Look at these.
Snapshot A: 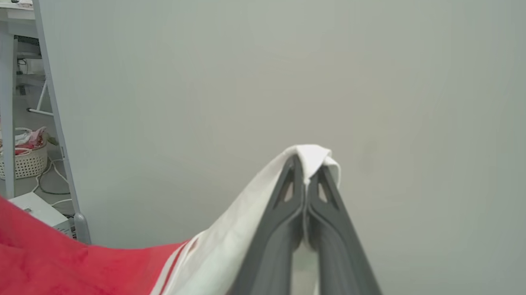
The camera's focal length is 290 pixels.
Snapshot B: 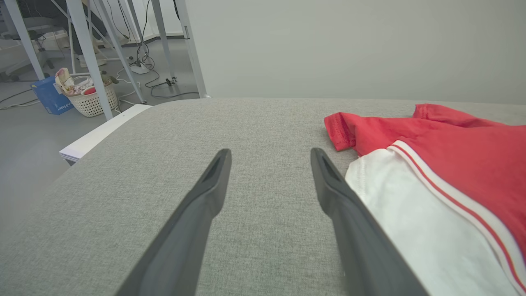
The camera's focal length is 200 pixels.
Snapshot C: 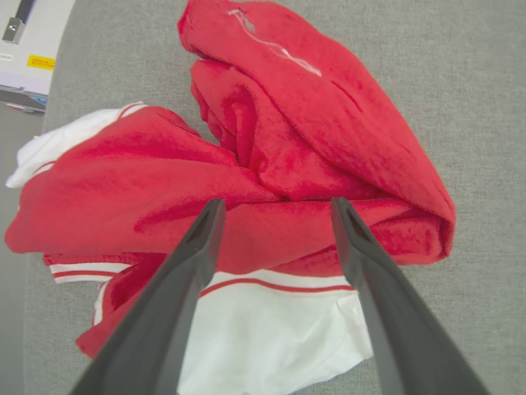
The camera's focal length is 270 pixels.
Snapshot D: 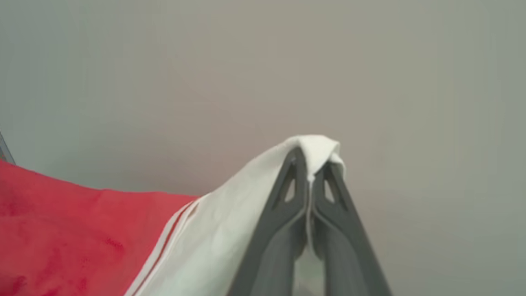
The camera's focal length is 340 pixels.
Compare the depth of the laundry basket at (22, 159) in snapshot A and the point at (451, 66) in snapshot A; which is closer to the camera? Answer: The point at (451, 66) in snapshot A
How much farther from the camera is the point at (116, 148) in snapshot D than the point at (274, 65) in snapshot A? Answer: 7.4 centimeters
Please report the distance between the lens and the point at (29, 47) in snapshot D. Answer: 49.1 centimeters
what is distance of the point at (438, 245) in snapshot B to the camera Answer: 14.7 centimeters
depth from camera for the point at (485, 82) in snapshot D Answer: 27.0 centimeters
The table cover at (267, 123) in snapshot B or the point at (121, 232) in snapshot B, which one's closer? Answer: The point at (121, 232) in snapshot B
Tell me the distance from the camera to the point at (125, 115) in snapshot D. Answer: 48.0 centimeters
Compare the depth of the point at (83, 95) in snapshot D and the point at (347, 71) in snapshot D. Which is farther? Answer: The point at (83, 95) in snapshot D
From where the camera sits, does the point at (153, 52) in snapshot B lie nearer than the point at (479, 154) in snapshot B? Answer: No
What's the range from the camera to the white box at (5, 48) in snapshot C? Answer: 42.2 centimeters
